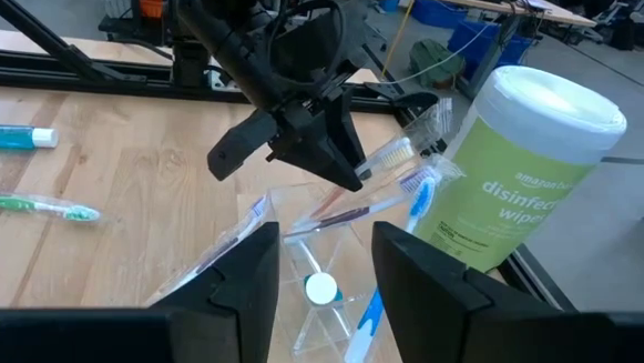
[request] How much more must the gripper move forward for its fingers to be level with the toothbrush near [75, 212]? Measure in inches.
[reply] Roughly 8.8 in.
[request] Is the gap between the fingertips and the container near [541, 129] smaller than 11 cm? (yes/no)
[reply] No.
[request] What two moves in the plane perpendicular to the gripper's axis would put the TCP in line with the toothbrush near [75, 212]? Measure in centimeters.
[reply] 22.5 cm left and 10.5 cm down.
